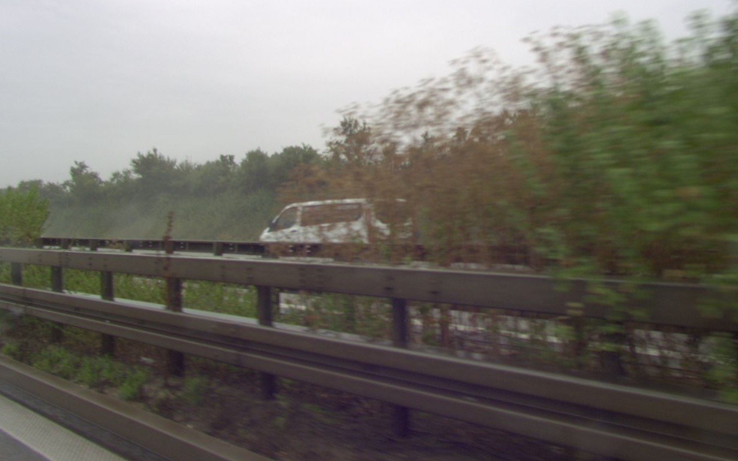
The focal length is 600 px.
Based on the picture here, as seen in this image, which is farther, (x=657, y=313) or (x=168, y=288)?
(x=168, y=288)

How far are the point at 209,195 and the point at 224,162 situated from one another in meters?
2.95

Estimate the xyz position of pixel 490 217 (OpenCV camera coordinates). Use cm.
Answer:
(94, -10, 461)

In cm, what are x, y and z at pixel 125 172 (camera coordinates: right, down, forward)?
(-2491, -580, 6111)

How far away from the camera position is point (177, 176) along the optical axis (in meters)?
52.0

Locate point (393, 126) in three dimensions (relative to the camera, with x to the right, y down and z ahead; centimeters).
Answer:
(19, -79, 467)

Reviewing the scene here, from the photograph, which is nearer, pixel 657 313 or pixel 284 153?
pixel 657 313

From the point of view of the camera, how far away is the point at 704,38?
2.67 meters

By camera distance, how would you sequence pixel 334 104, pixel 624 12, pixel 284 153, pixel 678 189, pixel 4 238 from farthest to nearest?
pixel 284 153
pixel 4 238
pixel 334 104
pixel 624 12
pixel 678 189

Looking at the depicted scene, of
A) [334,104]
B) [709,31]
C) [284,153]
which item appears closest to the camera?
[709,31]

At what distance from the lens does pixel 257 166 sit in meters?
45.9

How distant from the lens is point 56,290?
8.85 m

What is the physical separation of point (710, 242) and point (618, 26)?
0.99 meters

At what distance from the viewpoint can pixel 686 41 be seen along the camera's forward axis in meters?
2.62

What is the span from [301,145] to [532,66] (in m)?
39.2

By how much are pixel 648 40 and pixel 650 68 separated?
42 centimetres

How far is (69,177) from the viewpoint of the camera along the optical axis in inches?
2798

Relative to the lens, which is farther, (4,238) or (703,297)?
(4,238)

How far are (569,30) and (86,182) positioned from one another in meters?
69.9

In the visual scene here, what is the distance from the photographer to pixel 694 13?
2454 mm

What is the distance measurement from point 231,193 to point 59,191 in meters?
38.0

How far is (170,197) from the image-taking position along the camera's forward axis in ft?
179

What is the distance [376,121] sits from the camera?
4.53 meters
